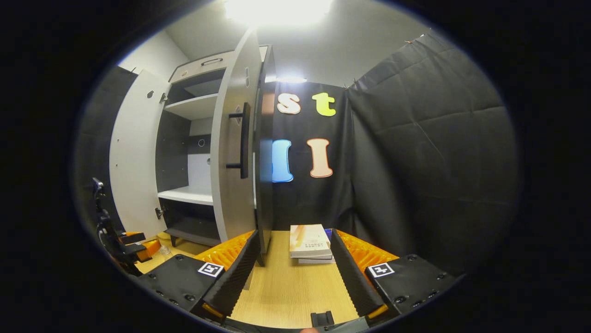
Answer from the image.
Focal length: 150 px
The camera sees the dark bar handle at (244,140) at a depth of 0.238 m.
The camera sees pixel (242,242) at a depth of 0.116 m.
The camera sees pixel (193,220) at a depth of 0.659 m.
